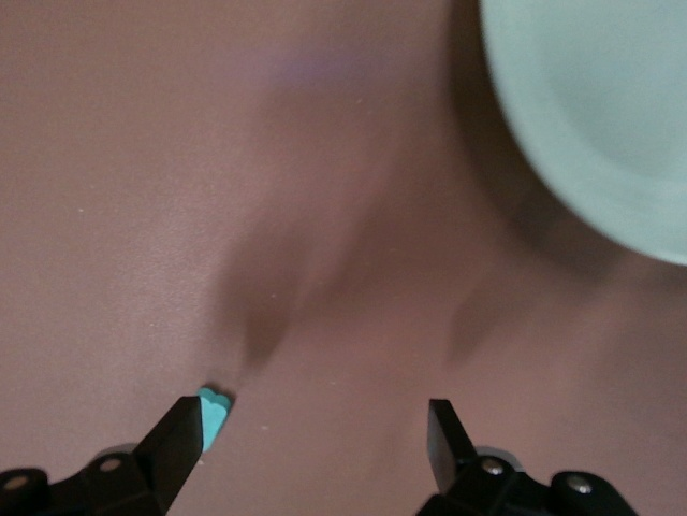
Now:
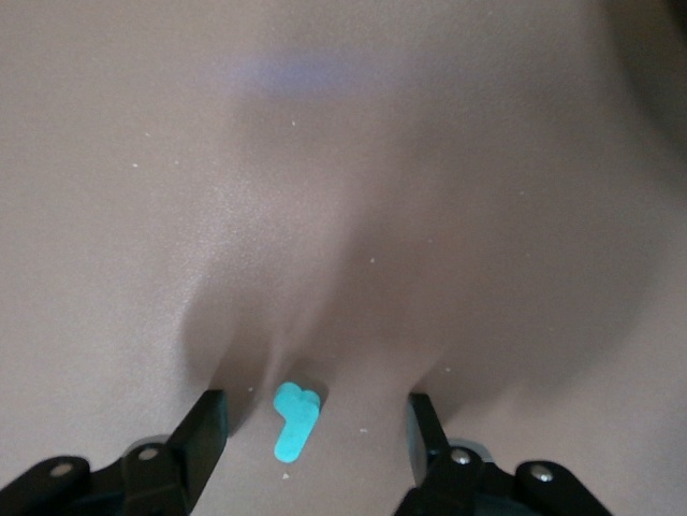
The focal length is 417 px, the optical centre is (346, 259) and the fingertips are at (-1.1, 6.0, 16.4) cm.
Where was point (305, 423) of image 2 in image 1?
[214, 421]
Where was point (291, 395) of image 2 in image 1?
[205, 399]
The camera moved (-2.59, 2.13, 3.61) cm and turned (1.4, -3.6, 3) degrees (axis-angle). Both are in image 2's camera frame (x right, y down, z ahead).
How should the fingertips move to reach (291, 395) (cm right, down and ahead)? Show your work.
Same point in image 1: (205, 399)
Lens distortion: small
Corrected for the turn = (205, 399) rotated by (-1.4, 3.6, -3) degrees = (240, 414)
Disparity in x = 240 − 291 = -51 px
Pixels from centre = 240 − 346 = -106 px
Depth = (focal length × move right − pixels from centre × move ahead) ÷ disparity = (417 × (-2.59) − (-106) × 3.61) ÷ (-51) = (-1080.03 − (-382.66)) ÷ (-51) = -697.37 ÷ (-51) = 13.7 cm
Right of the camera = (x − centre x) × depth ÷ focal length = (291 − 346) × 13.7 ÷ 417 = -1.8 cm
Down from the camera = (y − centre y) × depth ÷ focal length = (395 − 259) × 13.7 ÷ 417 = 4.5 cm
From the fingertips = (right, down, depth) − fingertips = (-1.8, 4.5, 13.7) − (-1.1, 6.0, 16.4) = (-0.7, -1.5, -2.7) cm
Between the fingers? no
